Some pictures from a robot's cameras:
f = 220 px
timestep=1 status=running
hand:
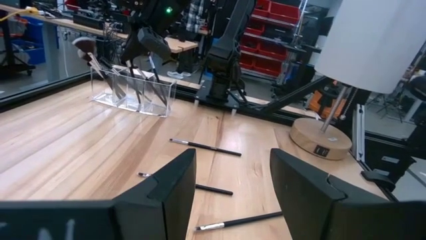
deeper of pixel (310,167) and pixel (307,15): pixel (307,15)
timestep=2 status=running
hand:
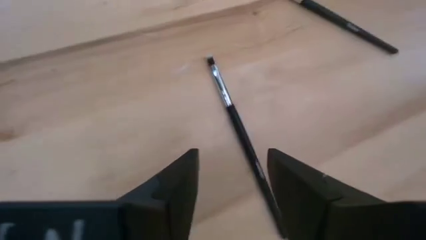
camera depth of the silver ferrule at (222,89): 158 mm
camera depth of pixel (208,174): 150 mm
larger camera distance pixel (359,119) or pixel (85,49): pixel (359,119)
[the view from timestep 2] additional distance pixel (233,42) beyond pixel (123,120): 23 mm
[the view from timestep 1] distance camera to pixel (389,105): 3853 mm
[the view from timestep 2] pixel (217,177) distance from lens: 152 mm
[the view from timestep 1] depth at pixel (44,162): 300 mm
